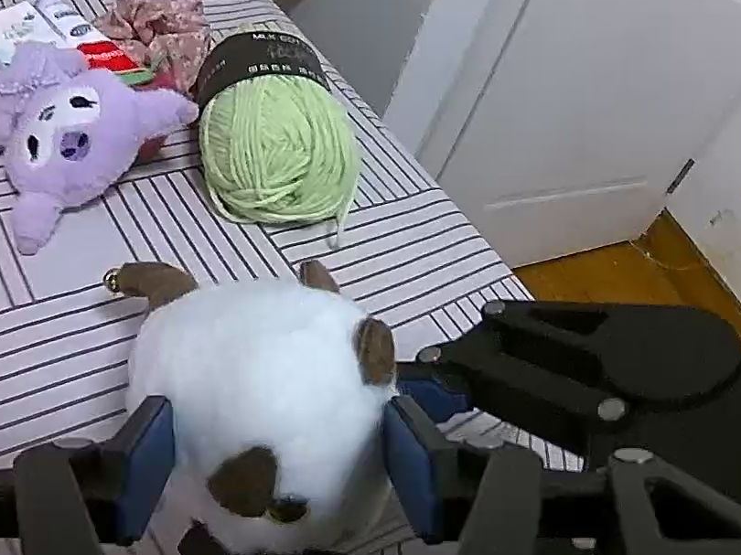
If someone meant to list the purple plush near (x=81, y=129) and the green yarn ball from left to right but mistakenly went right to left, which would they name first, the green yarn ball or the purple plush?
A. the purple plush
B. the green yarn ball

B

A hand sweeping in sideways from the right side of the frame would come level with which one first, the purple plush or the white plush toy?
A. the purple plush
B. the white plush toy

B

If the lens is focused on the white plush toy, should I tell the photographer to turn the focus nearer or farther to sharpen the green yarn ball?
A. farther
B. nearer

A

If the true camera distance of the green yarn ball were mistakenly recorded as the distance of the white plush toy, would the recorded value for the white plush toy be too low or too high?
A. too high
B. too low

A

